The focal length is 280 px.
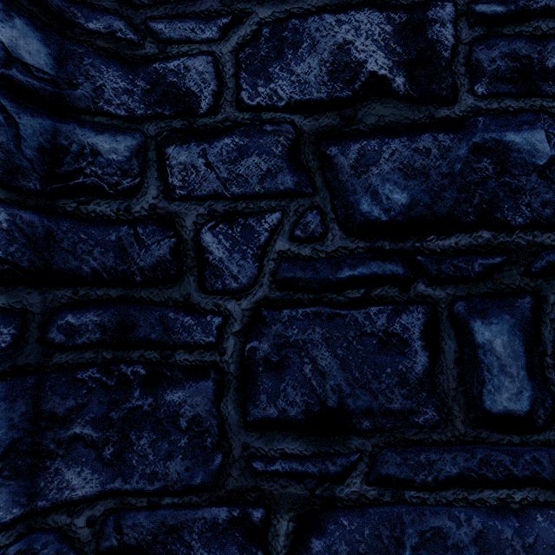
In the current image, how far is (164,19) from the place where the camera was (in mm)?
1441

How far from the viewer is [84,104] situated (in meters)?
1.31

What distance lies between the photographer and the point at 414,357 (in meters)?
1.20

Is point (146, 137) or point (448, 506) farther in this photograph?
point (146, 137)

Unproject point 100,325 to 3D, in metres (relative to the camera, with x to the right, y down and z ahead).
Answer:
(-0.78, 0.21, 1.22)

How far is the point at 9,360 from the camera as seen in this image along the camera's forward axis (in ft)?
3.42

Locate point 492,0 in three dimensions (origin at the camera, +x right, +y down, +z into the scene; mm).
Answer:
(1085, -1401, 1403)

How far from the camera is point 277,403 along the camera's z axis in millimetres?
1196

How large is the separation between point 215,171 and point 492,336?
1.46 meters

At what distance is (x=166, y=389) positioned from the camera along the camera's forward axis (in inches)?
47.9

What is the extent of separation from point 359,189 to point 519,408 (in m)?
1.16

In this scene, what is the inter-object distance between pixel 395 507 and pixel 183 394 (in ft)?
3.27

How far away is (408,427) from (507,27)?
1981 mm

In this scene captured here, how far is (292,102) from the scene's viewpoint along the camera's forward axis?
1365 mm

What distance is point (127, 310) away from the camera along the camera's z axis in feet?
4.14

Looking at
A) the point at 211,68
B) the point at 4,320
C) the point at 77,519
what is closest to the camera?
the point at 4,320

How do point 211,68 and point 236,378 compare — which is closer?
point 236,378

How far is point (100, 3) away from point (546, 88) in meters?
2.24

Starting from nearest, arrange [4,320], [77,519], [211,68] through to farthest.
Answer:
1. [4,320]
2. [77,519]
3. [211,68]

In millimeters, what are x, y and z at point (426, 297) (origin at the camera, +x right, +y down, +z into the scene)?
(662, 87, 1234)

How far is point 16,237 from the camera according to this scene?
43.0 inches

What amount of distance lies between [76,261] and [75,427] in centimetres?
70

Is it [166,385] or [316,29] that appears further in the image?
[316,29]
